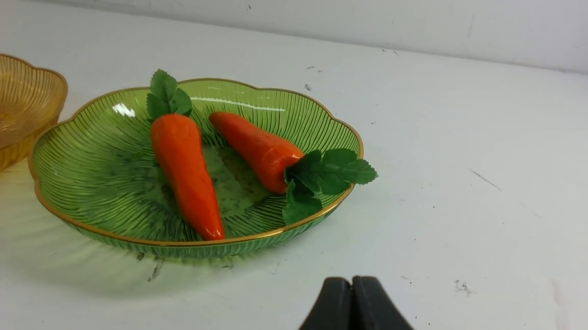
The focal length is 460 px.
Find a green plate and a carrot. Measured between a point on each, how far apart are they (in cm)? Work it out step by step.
Green plate: at (103, 189), depth ~ 36.6 cm
Carrot: at (175, 133), depth ~ 37.8 cm
Offset across the image ~ 7.0 cm
Depth offset = 37.8 - 36.6 = 1.2 cm
Total distance = sqrt(offset across the image**2 + depth offset**2) = sqrt(7.0**2 + 1.2**2) = 7.1 cm
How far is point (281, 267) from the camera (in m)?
0.32
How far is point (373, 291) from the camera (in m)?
0.10
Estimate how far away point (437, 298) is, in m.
0.32
